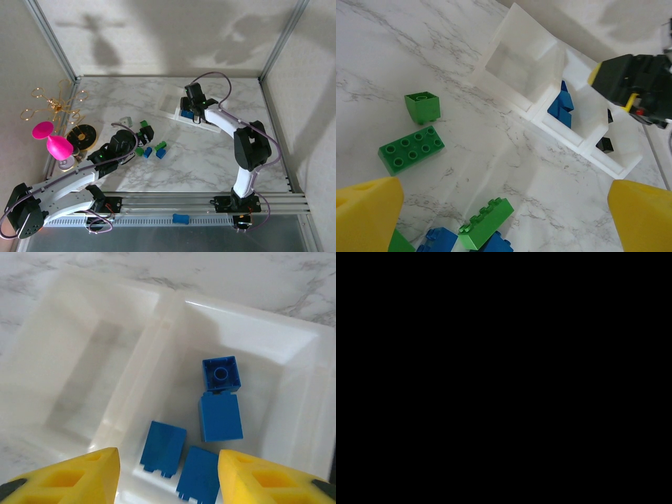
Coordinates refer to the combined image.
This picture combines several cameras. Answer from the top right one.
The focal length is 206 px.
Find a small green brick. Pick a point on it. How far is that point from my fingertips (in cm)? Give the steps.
Where the fingertips would meet: at (505, 189), depth ≈ 9.5 cm
Small green brick: at (423, 106), depth ≈ 24.8 cm
Ahead = object depth - fingertip depth = 24.8 - 9.5 = 15.3 cm
Right of the fingertips ≈ -9.8 cm
Down from the fingertips ≈ -5.2 cm
Total distance = √(ahead² + right² + down²) = √(15.3² + (-9.8)² + (-5.2)²) = 18.9 cm
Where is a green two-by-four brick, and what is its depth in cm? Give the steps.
Position in the image: (410, 150)
Opposite edges: (383, 163), (437, 134)
Size in pixels = √((437 - 383)² + (163 - 134)²) = 61 px
Actual size ≈ 6.5 cm
Distance = focal length × actual size / size in pixels = 206 × 6.5 / 61 = 22.0 cm
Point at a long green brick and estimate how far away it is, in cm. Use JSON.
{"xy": [485, 222], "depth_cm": 22.7}
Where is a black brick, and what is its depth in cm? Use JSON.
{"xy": [605, 144], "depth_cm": 44.1}
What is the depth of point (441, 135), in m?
0.275
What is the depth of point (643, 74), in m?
0.234
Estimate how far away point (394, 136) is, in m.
0.242
